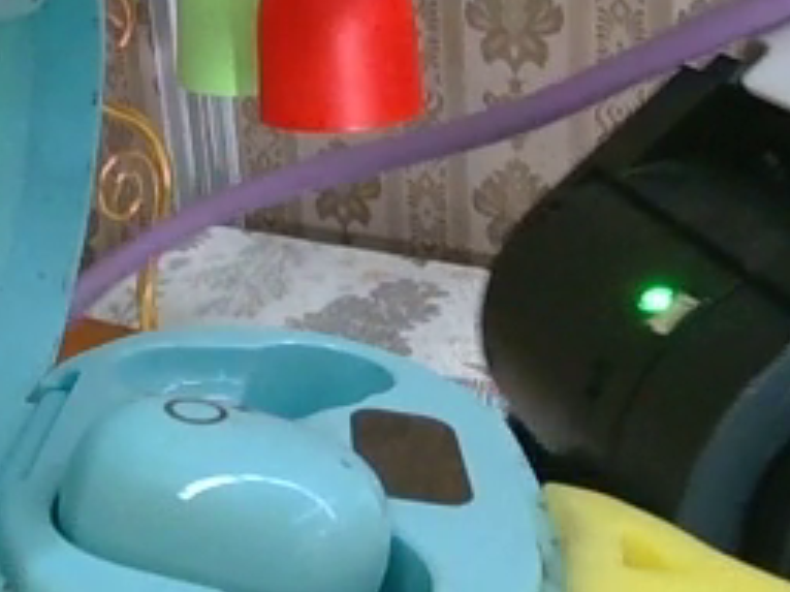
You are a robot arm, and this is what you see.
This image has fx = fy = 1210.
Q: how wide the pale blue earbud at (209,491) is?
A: Approximately 0.011 m.
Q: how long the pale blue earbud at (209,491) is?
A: Approximately 0.021 m.
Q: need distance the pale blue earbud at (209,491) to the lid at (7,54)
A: Approximately 0.036 m.
